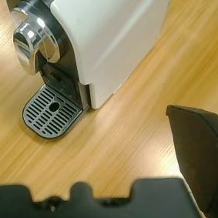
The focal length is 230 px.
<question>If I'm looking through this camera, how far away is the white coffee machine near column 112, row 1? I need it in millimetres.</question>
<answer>About 238 millimetres.</answer>
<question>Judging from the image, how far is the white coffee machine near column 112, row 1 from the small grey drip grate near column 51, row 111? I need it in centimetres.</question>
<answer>Around 19.2 centimetres, point to point.</answer>
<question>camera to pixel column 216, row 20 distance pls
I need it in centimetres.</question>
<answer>Somewhere near 47.3 centimetres.</answer>
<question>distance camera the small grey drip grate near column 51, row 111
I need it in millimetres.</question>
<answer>About 365 millimetres.</answer>
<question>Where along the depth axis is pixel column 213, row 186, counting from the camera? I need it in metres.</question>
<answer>Pixel column 213, row 186 sits about 0.088 metres away.</answer>
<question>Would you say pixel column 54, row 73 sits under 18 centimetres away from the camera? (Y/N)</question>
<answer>N</answer>
